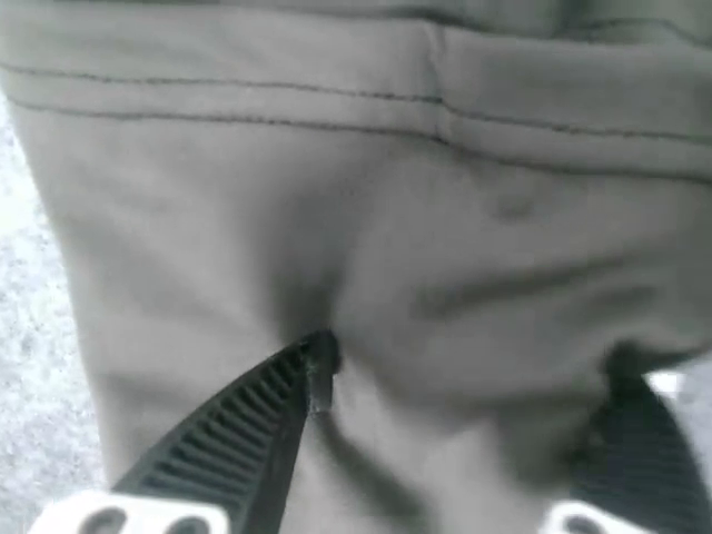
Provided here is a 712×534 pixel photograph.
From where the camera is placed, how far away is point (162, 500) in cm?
7.6

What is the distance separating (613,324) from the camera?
10.8 cm

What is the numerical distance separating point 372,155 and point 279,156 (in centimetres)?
2.1

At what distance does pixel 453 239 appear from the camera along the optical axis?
4.43 inches

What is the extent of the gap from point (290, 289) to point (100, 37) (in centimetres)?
7.5

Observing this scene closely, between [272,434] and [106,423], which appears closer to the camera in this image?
[272,434]

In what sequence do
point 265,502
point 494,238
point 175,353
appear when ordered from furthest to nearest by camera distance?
point 175,353 > point 494,238 > point 265,502

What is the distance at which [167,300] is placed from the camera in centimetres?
13.1

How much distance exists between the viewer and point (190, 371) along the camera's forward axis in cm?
13.3

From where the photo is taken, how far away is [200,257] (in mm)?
126

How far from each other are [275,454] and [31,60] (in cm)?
11.2

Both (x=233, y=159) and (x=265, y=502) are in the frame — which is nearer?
(x=265, y=502)

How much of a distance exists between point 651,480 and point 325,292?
0.247 feet

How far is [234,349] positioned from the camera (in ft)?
0.425

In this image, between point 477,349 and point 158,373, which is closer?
point 477,349

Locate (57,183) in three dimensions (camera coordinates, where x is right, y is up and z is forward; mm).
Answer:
(-79, 22, 129)

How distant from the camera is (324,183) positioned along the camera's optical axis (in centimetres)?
11.6

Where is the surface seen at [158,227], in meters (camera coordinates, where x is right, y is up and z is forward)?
(-0.052, 0.010, 0.127)

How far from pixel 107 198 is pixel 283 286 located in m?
0.051

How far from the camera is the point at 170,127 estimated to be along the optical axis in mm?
120

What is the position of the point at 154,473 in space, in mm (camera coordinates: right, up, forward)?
(-35, -34, 82)

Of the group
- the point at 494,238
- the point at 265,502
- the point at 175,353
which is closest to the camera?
the point at 265,502
